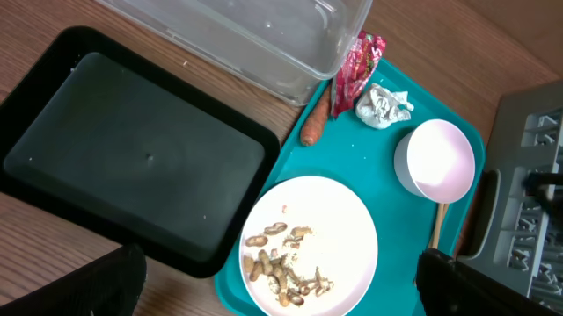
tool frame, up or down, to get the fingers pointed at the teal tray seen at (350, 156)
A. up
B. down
B
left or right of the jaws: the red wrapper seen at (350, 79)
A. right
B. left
A
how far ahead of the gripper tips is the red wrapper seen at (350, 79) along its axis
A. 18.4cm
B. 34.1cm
B
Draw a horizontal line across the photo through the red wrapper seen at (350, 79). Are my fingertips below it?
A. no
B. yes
B
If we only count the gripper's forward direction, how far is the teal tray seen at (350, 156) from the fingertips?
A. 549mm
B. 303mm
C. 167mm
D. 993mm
B
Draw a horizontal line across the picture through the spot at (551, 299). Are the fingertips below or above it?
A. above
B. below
A
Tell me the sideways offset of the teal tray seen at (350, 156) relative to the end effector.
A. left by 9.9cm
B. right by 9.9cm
B
